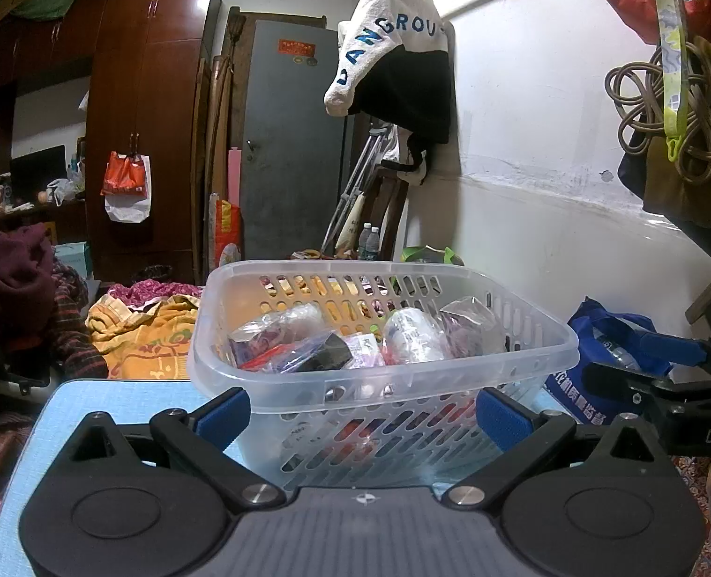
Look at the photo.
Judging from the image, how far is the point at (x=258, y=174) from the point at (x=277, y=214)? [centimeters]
34
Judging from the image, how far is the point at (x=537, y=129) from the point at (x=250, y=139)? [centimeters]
208
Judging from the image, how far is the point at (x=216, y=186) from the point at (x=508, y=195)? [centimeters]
206
